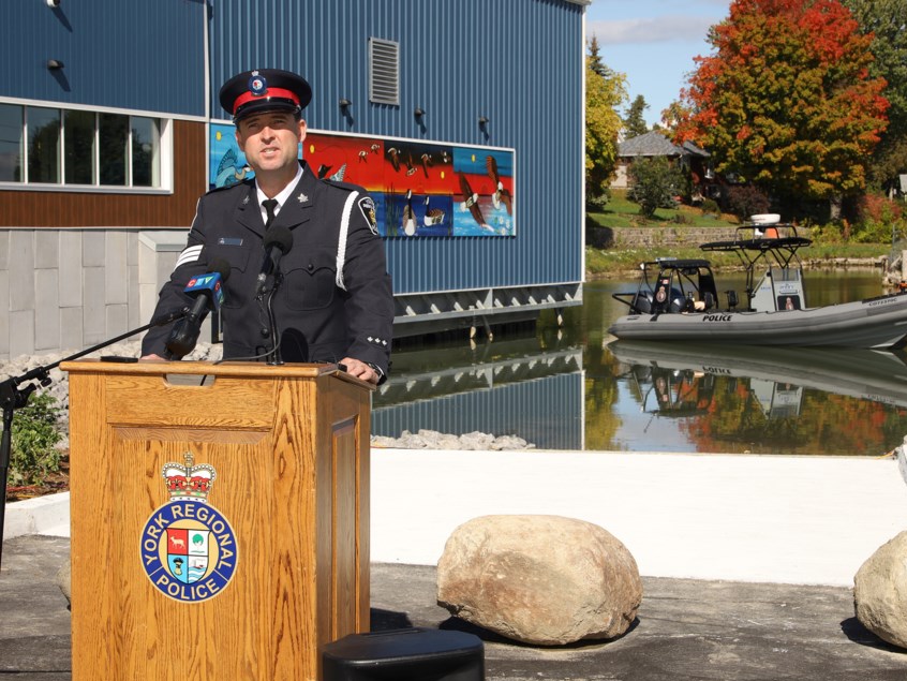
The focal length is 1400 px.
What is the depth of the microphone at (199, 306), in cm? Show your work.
Edges: (214, 259), (180, 359)
Real size across the line of sight ≈ 25.4 cm
Size in pixels = sqrt((214 - 180)^2 + (359 - 259)^2) = 106 px
Distance = focal length * real size / size in pixels = 1400 * 25.4 / 106 = 335.5 cm
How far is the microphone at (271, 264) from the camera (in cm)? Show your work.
Edges: (276, 225), (266, 293)
Real size across the line of sight ≈ 17.7 cm
Size in pixels = sqrt((276 - 266)^2 + (293 - 225)^2) = 69 px
Distance = focal length * real size / size in pixels = 1400 * 17.7 / 69 = 359.1 cm
